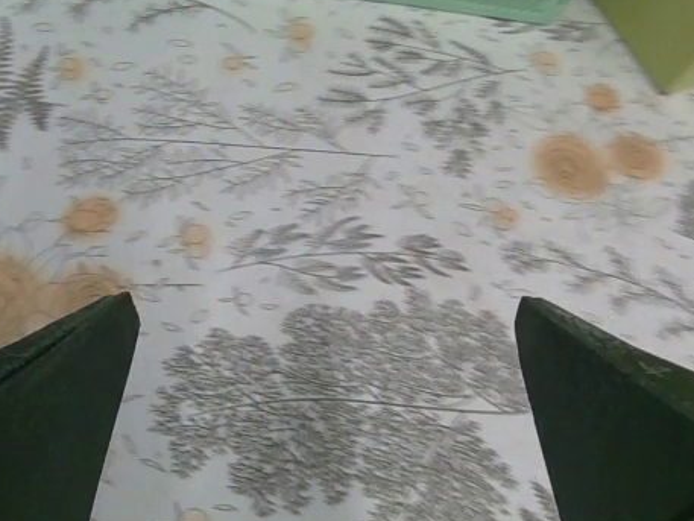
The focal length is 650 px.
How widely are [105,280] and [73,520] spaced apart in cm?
16.3

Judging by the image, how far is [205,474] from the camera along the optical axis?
0.245 metres

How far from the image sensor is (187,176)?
293 mm

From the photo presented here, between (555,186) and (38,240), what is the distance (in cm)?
24.2

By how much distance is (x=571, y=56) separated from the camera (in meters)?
0.369

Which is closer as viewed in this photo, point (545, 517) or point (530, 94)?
point (545, 517)

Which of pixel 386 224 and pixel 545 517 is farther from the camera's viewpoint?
pixel 386 224

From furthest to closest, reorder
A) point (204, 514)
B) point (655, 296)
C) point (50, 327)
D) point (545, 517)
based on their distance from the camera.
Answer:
point (655, 296), point (545, 517), point (204, 514), point (50, 327)

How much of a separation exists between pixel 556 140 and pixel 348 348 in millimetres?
162

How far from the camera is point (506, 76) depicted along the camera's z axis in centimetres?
35.3

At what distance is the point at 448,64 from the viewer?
0.350 meters

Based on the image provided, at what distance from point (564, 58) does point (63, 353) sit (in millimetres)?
335

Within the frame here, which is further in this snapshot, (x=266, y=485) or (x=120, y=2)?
(x=120, y=2)

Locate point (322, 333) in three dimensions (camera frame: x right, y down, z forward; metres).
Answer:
(-0.010, 0.030, 0.275)

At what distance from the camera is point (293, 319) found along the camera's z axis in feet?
0.903

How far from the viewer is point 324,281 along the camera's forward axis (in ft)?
0.936

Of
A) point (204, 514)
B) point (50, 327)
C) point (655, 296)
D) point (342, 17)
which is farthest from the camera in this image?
point (342, 17)

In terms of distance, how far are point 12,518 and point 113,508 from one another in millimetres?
153

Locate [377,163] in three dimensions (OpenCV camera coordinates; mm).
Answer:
(15, -47, 315)

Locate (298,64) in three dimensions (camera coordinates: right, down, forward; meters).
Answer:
(-0.025, -0.101, 0.331)

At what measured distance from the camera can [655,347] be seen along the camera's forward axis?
0.989 feet

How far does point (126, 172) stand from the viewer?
11.37 inches

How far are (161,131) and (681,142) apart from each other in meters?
0.275
